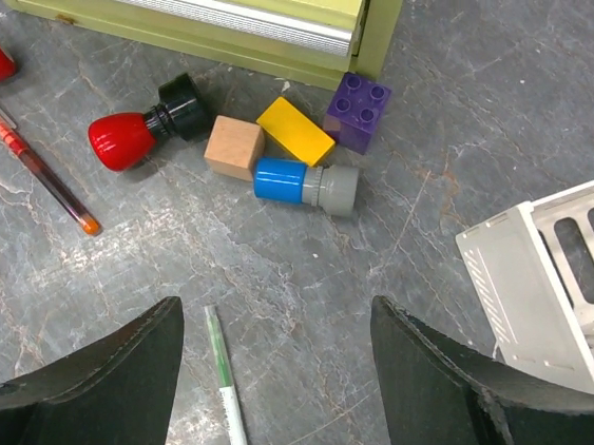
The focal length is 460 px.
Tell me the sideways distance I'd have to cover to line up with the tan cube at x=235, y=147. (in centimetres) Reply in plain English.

To line the gripper up with the tan cube at x=235, y=147, it needs to move 2.7 cm to the left.

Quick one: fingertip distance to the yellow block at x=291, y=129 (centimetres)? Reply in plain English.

The yellow block at x=291, y=129 lies roughly 18.5 cm from the fingertips.

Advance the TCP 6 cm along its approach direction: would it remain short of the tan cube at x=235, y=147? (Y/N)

Y

